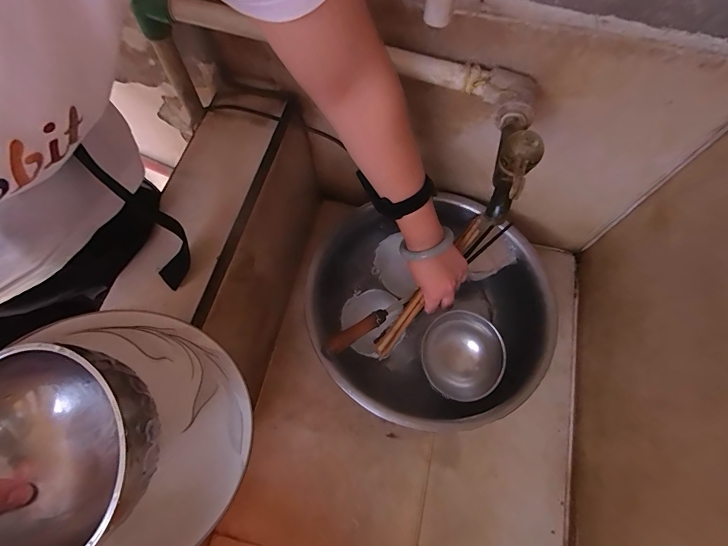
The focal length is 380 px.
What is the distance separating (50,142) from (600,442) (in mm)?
616

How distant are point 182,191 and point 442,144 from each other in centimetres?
34.6

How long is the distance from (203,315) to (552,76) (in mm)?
444

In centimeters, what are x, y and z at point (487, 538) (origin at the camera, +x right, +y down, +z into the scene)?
(17.0, 36.7, 53.2)

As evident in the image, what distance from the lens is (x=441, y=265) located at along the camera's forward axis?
1.689 ft

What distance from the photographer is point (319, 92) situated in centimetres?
33.2

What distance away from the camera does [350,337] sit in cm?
50.9

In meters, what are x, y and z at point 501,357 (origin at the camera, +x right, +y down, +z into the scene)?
(0.185, 0.114, 0.516)

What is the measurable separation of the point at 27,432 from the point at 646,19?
0.606 m

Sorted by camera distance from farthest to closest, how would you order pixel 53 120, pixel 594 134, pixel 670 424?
pixel 594 134 → pixel 670 424 → pixel 53 120

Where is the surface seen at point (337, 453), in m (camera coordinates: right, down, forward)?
(-0.040, 0.272, 0.579)

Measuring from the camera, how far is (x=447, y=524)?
541 millimetres

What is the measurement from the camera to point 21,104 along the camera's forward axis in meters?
0.190

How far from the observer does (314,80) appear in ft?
1.059

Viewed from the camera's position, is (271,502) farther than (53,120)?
Yes

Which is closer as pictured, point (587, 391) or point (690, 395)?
point (690, 395)

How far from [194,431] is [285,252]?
0.297m

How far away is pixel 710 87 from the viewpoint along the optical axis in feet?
1.283

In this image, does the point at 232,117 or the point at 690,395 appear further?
the point at 232,117

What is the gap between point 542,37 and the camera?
14.99 inches

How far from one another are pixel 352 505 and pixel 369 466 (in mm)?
56

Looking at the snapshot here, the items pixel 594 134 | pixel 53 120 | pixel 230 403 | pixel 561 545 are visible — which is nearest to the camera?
pixel 53 120

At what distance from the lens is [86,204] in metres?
0.335
